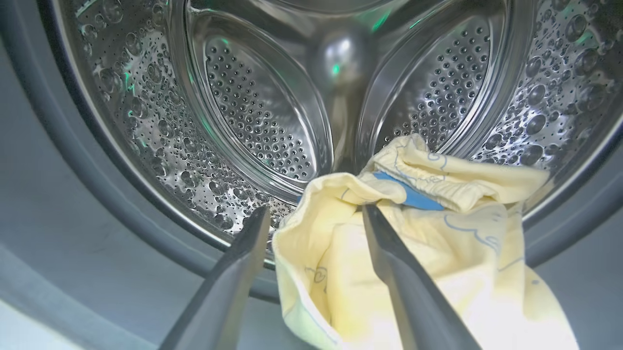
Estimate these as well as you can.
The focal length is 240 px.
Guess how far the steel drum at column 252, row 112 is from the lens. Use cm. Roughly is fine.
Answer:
42 centimeters
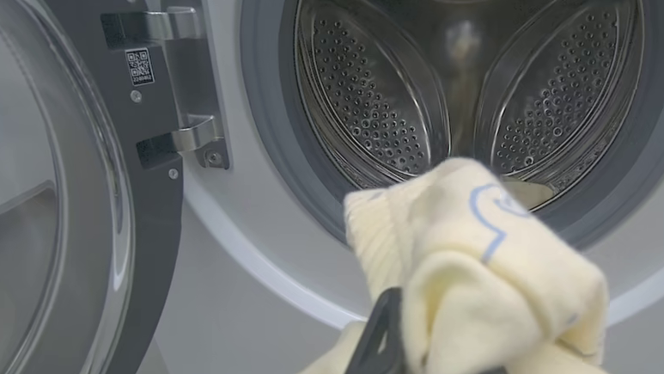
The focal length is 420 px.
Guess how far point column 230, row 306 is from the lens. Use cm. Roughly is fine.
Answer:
37 centimeters
